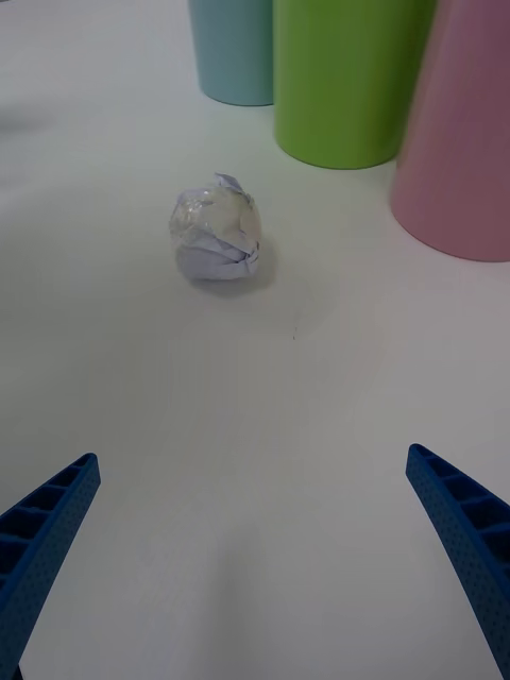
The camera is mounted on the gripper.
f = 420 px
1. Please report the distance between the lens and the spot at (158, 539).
~238 mm
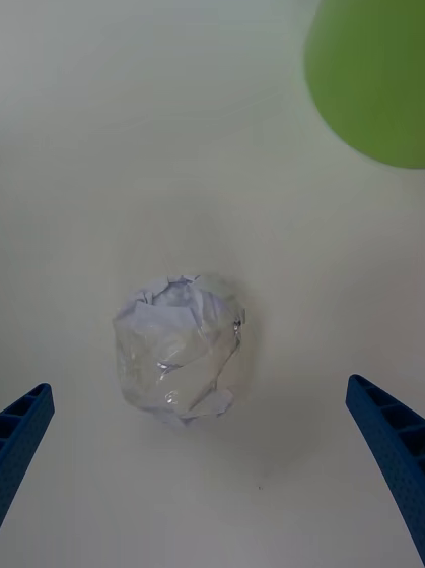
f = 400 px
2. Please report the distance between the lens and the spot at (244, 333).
~255 mm
